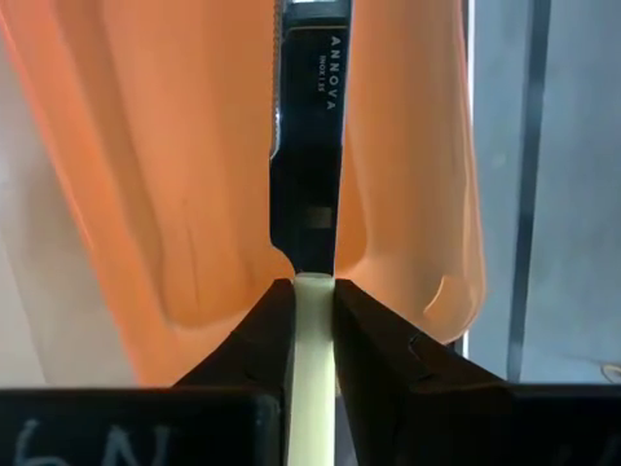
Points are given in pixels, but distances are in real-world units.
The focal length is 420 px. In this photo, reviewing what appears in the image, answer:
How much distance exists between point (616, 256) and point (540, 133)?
76.8 cm

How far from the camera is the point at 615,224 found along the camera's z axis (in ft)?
5.983

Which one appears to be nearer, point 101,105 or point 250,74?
point 101,105

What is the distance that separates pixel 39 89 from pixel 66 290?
3.06 inches

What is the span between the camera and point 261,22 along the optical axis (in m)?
0.176

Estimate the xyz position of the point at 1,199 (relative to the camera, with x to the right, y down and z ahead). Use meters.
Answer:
(-0.115, -0.012, 0.149)

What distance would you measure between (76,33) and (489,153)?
4.834 feet

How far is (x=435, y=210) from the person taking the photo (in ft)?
0.563

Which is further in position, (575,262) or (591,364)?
(591,364)

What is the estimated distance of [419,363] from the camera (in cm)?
6.8

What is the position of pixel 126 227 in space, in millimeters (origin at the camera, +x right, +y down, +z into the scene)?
(-76, -2, 170)

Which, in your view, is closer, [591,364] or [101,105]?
[101,105]

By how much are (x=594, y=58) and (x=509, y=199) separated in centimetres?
57.7

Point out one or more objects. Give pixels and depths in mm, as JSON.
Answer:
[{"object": "orange bin", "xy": [193, 194], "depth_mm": 181}, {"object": "knife", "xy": [307, 143], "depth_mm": 92}]

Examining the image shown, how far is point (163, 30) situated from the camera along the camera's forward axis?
162 mm

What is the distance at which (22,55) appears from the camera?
0.465 ft

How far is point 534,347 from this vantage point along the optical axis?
70.75 inches

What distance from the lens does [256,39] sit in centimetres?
17.7
